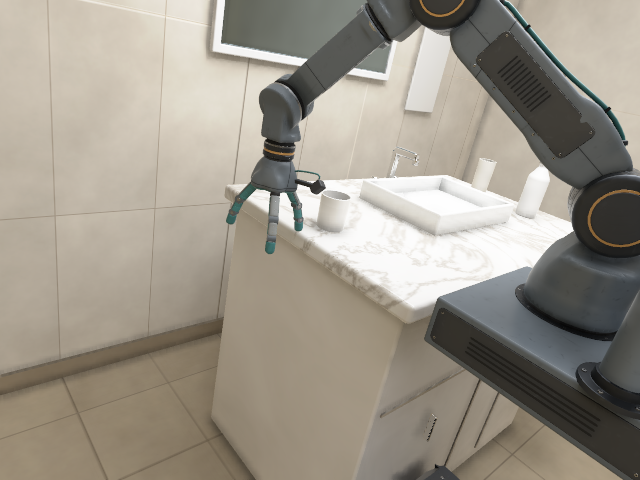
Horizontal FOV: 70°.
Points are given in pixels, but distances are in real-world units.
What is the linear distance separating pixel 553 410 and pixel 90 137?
1.33m

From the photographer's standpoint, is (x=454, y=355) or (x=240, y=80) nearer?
(x=454, y=355)

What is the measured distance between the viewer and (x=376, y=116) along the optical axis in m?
2.06

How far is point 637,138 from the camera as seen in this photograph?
208.4 cm

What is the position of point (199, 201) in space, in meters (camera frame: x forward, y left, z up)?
(1.651, 0.438, 0.140)

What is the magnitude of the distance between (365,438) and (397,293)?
35.7cm

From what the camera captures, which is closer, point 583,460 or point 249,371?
point 249,371

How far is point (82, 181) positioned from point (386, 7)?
107.4 centimetres

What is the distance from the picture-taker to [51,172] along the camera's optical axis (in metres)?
1.30

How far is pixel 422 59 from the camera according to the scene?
2.08 meters

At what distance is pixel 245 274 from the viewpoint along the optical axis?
1.25 m

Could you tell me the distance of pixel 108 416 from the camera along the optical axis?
146.0 cm

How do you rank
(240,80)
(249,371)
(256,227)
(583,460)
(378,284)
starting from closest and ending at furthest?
(378,284)
(256,227)
(249,371)
(240,80)
(583,460)

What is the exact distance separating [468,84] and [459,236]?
1.53m

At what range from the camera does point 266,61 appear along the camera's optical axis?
1592 mm

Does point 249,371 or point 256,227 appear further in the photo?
point 249,371

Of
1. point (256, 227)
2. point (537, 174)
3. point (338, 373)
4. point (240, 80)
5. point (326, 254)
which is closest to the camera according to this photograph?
point (326, 254)

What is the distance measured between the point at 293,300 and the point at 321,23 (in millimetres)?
1081

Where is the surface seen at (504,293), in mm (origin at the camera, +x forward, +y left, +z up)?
(732, -297, -86)

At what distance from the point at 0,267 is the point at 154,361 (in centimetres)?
63.8

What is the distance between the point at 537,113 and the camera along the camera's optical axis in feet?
2.08

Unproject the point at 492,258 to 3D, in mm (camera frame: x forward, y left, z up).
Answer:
(1093, -415, -44)

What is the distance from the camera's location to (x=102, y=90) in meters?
1.29
